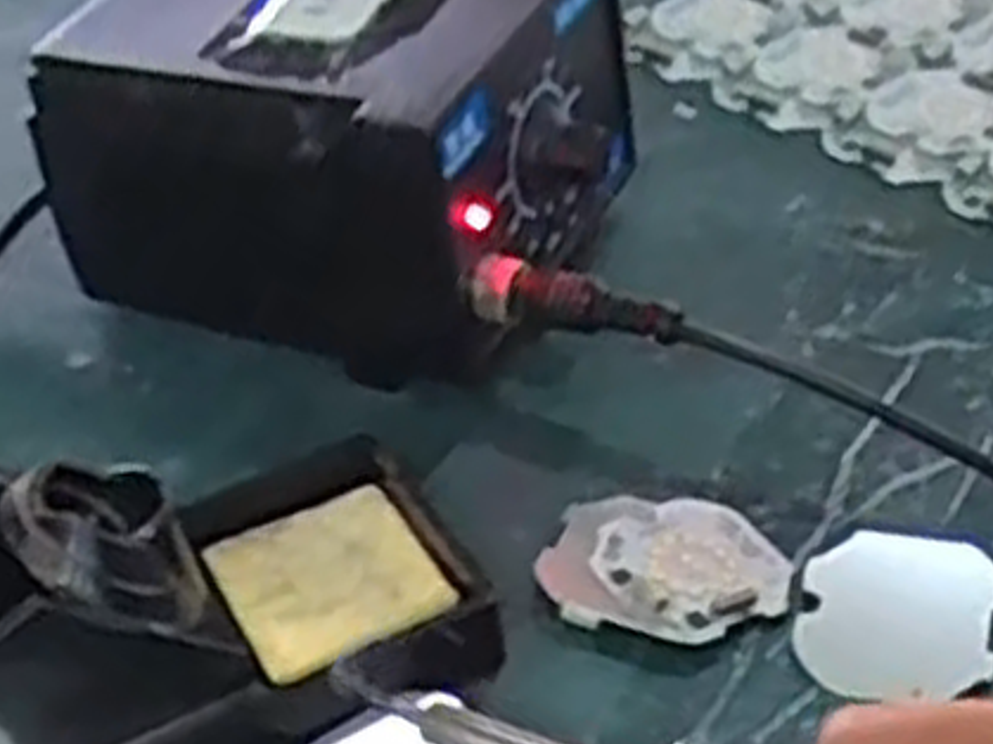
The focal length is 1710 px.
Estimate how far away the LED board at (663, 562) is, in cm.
43.5
